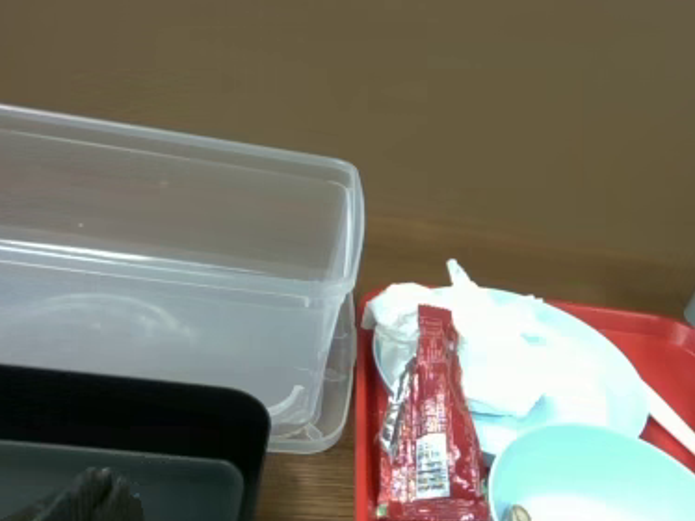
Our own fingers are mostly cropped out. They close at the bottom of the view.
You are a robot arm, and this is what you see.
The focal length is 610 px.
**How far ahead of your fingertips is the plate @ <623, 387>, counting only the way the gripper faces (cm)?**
27.1 cm

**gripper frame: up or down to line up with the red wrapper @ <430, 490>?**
down

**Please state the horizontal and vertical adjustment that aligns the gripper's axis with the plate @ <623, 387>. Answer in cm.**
right: 13.4 cm, then down: 17.2 cm

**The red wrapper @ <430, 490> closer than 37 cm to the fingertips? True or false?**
true

